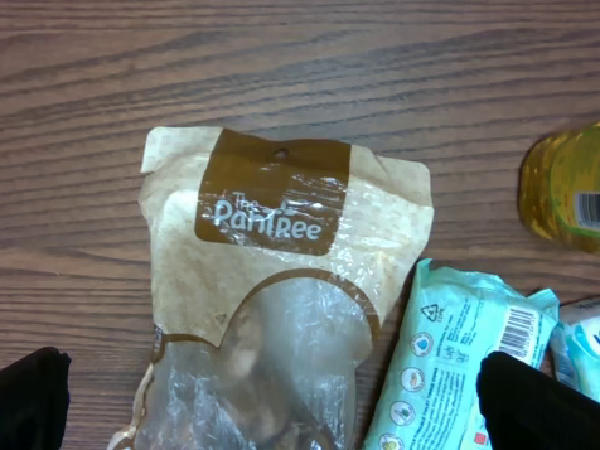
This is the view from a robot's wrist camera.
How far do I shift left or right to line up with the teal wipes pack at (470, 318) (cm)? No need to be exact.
right: 10
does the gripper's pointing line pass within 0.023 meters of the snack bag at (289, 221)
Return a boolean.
True
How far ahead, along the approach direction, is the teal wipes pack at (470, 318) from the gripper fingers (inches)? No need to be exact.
4
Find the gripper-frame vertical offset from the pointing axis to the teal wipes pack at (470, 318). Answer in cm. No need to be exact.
down: 6
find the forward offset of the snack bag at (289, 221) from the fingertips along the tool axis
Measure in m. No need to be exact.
0.11
